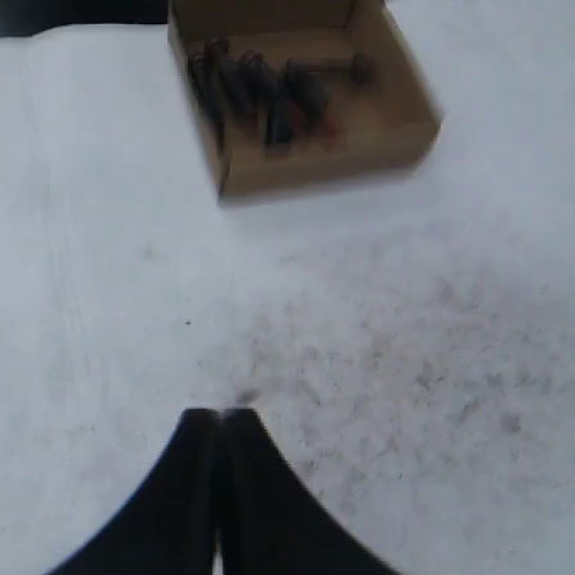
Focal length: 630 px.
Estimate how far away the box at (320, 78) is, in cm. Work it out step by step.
Physical span ≈ 16.1 cm
Edges: (195, 101), (414, 62)
Apparent span = √((414 − 195)² + (101 − 62)²) = 222 px
Depth = focal length × physical span / apparent span = 630 × 16.1 / 222 = 45.7 cm
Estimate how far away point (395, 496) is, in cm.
36.0
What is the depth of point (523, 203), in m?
0.471
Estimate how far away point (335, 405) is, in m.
0.383
